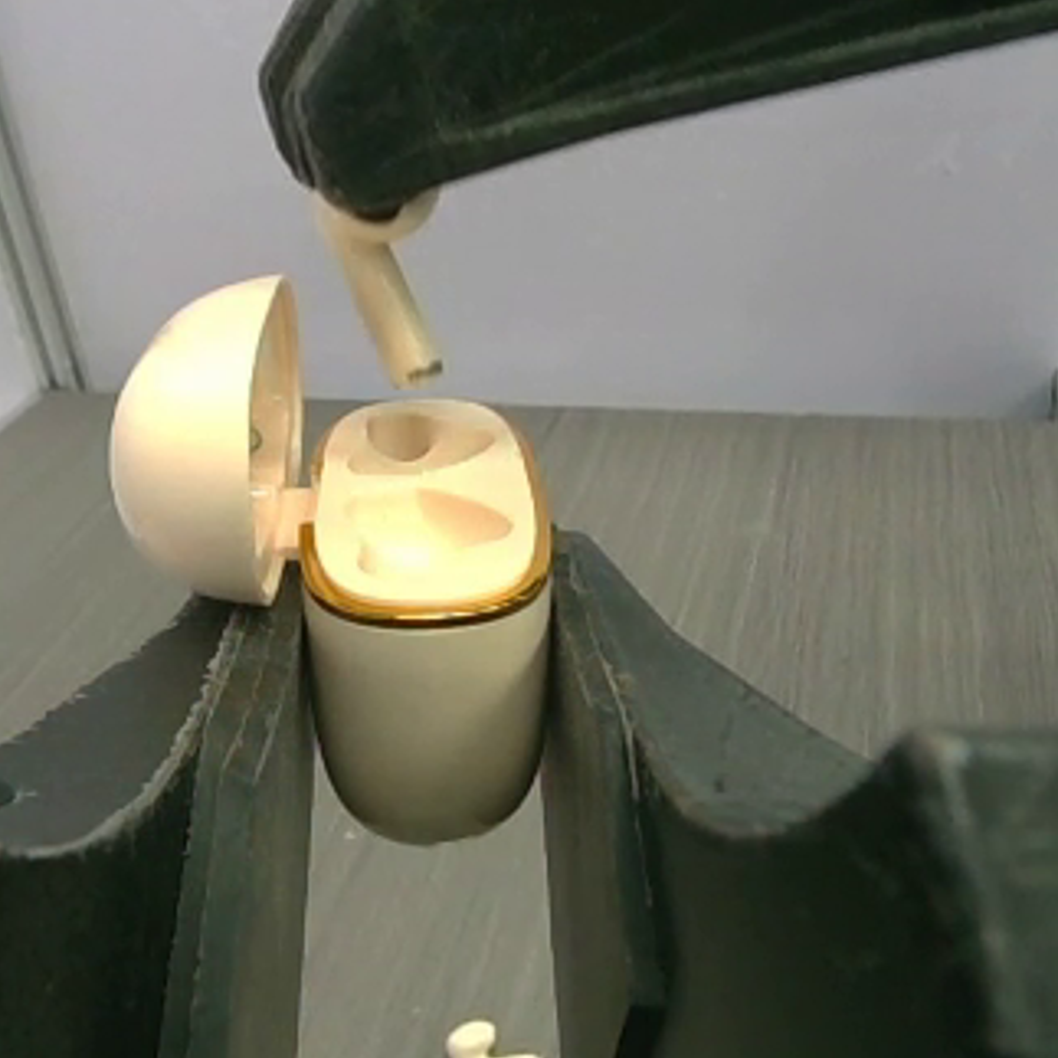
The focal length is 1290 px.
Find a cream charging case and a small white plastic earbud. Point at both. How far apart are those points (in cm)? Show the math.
Cream charging case: pixel (414, 529), depth ≈ 11.7 cm
Small white plastic earbud: pixel (473, 1043), depth ≈ 42.1 cm
Gap in the image plane ≈ 20.1 cm
Depth gap = 42.1 − 11.7 = 30.4 cm
Total distance = √(gap in the image plane² + depth gap²) = √(20.1² + 30.4²) = 36.4 cm
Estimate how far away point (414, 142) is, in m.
0.12
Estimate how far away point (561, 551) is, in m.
0.13
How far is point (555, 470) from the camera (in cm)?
76.9
